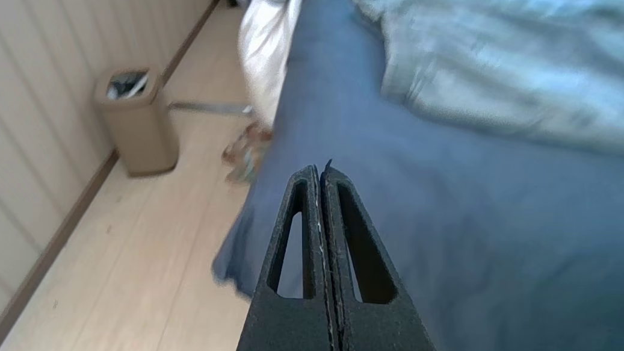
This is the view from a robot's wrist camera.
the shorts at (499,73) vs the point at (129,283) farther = point at (129,283)
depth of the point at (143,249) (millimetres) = 1014
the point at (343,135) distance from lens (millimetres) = 452
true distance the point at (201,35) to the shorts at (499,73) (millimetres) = 1635
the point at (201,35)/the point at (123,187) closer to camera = point at (123,187)
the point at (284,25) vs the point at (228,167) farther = point at (228,167)
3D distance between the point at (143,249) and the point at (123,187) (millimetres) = 269
